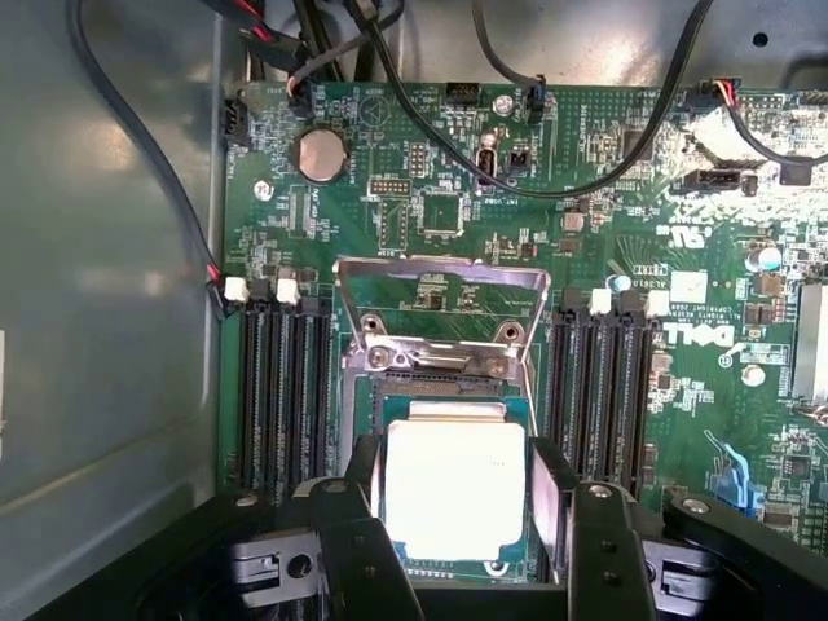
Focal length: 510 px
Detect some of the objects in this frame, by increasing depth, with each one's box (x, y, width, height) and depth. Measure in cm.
- black cable: [471, 0, 67, 88], 15.3 cm
- black cable: [66, 0, 153, 279], 15.3 cm
- black cable: [726, 105, 102, 62], 18.2 cm
- black memory slot: [618, 317, 31, 172], 19.6 cm
- black memory slot: [549, 317, 23, 132], 19.8 cm
- black memory slot: [591, 316, 30, 164], 19.9 cm
- black memory slot: [571, 314, 27, 162], 19.9 cm
- black memory slot: [600, 316, 27, 165], 19.9 cm
- green computer motherboard: [219, 83, 609, 471], 20.0 cm
- black memory slot: [627, 329, 26, 169], 20.0 cm
- metal CPU socket bracket: [334, 256, 217, 207], 20.2 cm
- black memory slot: [237, 309, 20, 180], 20.9 cm
- black memory slot: [305, 316, 26, 161], 20.9 cm
- black memory slot: [285, 313, 22, 184], 20.9 cm
- black memory slot: [254, 309, 20, 181], 21.0 cm
- black memory slot: [263, 305, 19, 191], 21.1 cm

